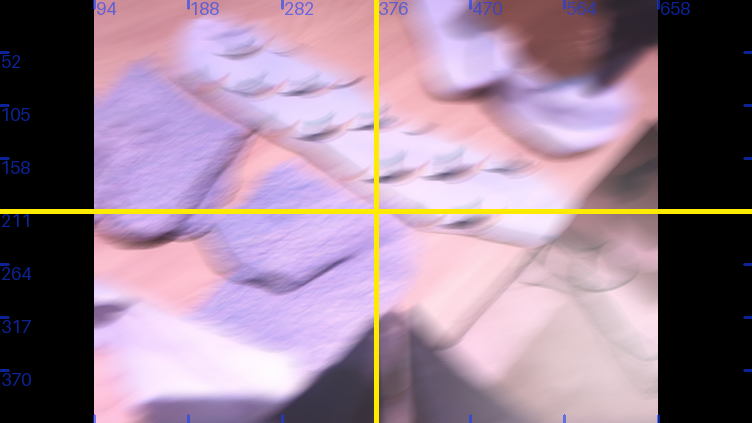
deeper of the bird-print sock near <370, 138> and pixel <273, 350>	the bird-print sock near <370, 138>
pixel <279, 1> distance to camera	0.447 metres
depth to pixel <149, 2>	0.417 metres
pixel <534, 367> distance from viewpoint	1.132 metres
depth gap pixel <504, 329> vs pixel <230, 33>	0.796 metres
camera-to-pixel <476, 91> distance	0.415 metres
